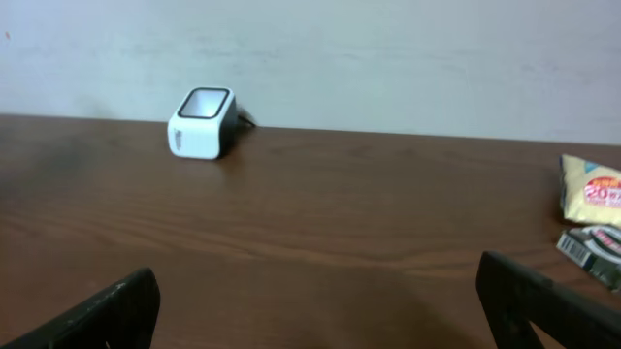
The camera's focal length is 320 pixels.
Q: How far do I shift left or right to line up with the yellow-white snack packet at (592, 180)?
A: Right 33.1 centimetres.
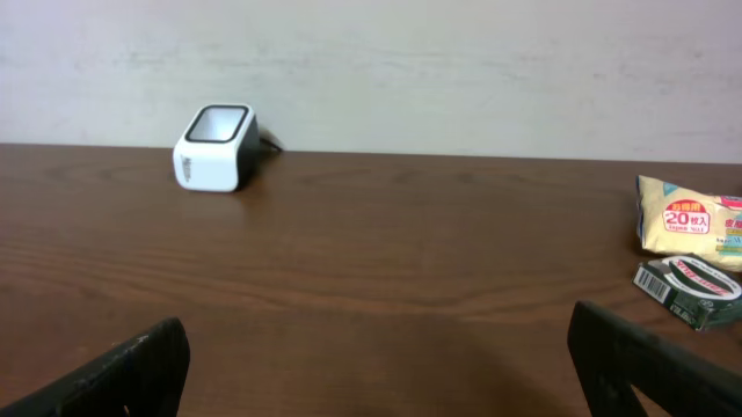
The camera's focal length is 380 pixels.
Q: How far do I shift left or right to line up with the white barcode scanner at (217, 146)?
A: Left 19.7 centimetres.
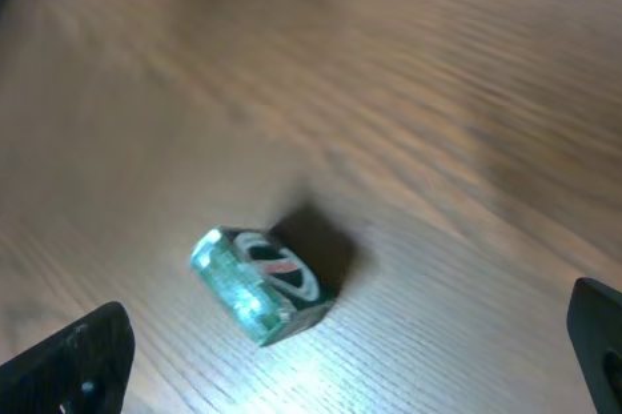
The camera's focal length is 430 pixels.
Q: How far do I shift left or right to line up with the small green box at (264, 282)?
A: Left 3.5 centimetres.
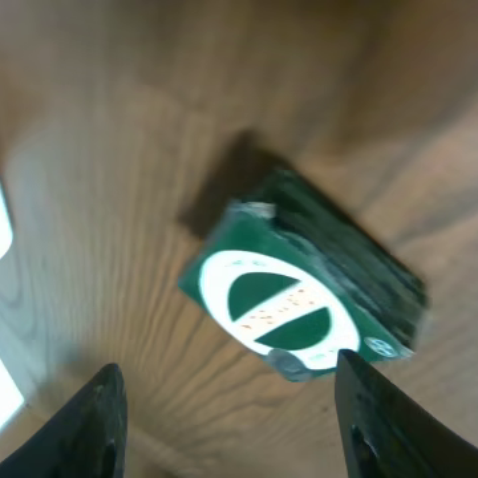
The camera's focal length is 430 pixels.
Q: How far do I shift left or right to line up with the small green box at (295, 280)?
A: Right 2.3 centimetres.
